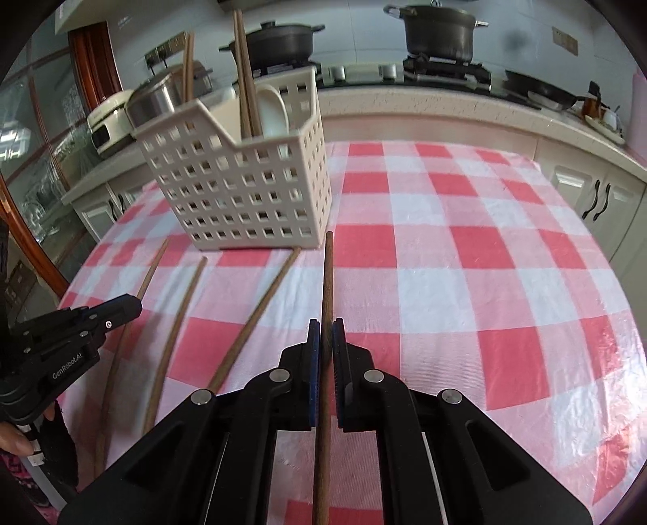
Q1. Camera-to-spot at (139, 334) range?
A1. 18.3 centimeters

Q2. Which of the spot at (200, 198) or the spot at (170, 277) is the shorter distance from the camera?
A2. the spot at (200, 198)

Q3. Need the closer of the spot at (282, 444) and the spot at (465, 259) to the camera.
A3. the spot at (282, 444)

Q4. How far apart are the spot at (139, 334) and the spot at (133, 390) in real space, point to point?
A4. 5.8 centimeters

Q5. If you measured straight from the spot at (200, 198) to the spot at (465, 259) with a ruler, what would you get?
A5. 23.4 centimeters

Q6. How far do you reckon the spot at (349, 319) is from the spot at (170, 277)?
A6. 19.3 centimeters

